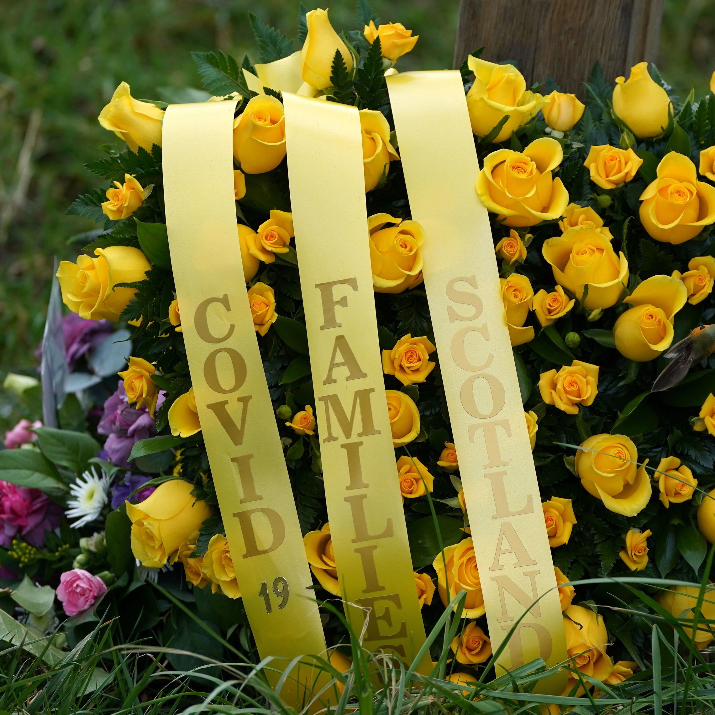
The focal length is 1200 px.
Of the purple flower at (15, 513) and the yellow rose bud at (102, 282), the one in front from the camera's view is the yellow rose bud.
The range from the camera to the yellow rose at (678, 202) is 794 millimetres.
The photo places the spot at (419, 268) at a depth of 787 millimetres.
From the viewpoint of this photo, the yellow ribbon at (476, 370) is 792 millimetres away.
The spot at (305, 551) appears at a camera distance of 804 millimetres.
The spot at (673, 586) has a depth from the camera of 836 millimetres.
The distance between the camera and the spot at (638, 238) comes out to 842 millimetres.
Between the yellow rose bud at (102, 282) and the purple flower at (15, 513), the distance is 253 millimetres.
